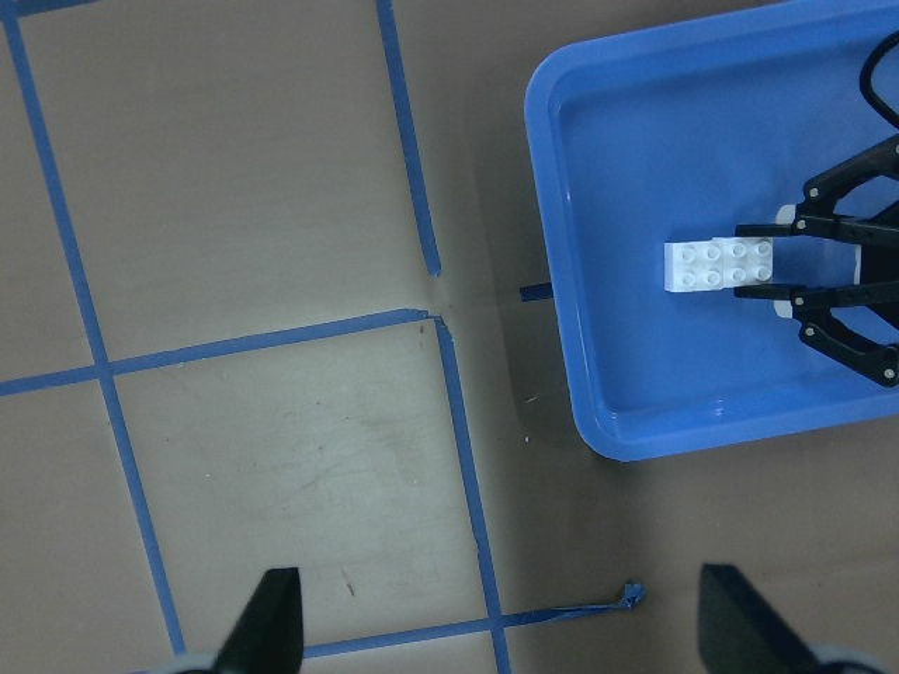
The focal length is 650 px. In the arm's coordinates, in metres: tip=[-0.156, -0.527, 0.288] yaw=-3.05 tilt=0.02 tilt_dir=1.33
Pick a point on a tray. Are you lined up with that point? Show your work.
Tray: at (555, 253)
Where the gripper would land: (476, 368)
Offset right in the picture ≈ 0.049 m
Offset up in the picture ≈ 0.078 m
Picture right, in the arm's axes = (cos(yaw), sin(yaw)) = (cos(-3.05), sin(-3.05)) = (-0.996, -0.091)
Picture up, in the arm's axes = (-sin(yaw), cos(yaw)) = (0.091, -0.996)
Move = offset right × picture right + offset up × picture up = 0.049 × (-0.996, -0.091) + 0.078 × (0.091, -0.996) = (-0.042, -0.082) m
Target = tip + move = (-0.156, -0.527) + (-0.042, -0.082) = (-0.198, -0.609) m
Length of the move = √((-0.042)² + (-0.082)²) = 0.092 m
Lined up (within 0.02 m)? 0.092 ≥ 0.02, so no
